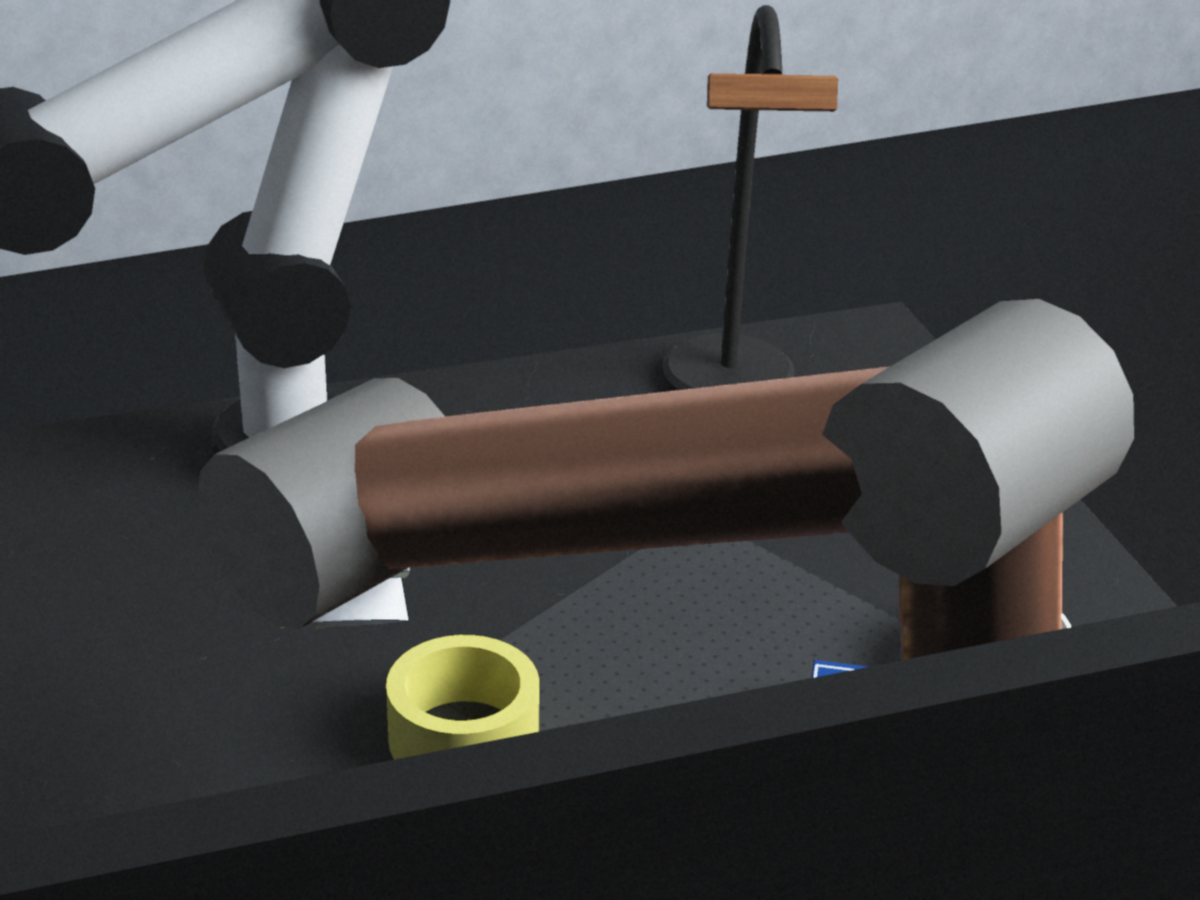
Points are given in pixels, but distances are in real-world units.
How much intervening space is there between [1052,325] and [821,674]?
0.61 m

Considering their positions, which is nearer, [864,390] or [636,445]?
[864,390]

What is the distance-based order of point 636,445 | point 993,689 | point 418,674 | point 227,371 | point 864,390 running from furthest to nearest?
point 227,371 → point 418,674 → point 636,445 → point 864,390 → point 993,689

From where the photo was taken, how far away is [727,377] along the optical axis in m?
1.74

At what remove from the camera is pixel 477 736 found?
130.5 cm

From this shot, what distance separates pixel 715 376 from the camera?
173.7 centimetres

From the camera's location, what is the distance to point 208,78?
1430mm

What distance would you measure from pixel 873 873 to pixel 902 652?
0.28 metres

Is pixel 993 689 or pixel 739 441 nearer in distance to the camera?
pixel 993 689

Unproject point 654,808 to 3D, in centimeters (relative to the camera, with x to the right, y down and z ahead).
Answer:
(1.4, 9.5, 54.4)

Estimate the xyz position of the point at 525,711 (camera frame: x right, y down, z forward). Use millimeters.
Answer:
(-48, 169, 1322)

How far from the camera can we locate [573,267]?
12.393ft

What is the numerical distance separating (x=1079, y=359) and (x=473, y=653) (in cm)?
66.6

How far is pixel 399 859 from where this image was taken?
0.52m

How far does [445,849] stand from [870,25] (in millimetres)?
3775

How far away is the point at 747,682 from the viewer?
1.43m

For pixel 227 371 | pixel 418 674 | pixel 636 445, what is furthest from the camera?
pixel 227 371

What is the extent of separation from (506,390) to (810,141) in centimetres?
260.1

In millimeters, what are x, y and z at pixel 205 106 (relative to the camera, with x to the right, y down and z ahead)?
(-278, -242, 1441)

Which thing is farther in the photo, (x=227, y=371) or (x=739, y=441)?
(x=227, y=371)

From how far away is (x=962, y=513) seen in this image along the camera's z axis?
76.8 centimetres

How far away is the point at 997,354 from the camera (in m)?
0.78

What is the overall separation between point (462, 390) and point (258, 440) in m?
0.84
